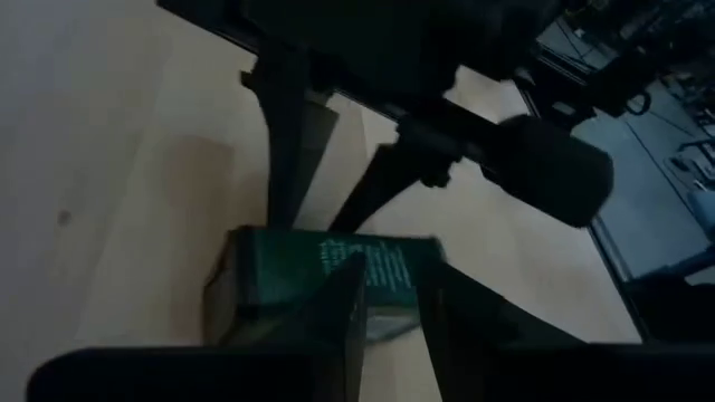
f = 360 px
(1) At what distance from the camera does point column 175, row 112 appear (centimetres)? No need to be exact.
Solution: 19cm.
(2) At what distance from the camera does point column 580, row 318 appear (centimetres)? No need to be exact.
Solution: 27cm.
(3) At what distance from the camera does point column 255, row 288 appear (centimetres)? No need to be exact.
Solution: 12cm.
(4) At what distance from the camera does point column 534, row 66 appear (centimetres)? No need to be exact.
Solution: 52cm.
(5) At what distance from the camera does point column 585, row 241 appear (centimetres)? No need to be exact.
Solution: 34cm.
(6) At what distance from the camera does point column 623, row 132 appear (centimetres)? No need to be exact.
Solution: 302cm.
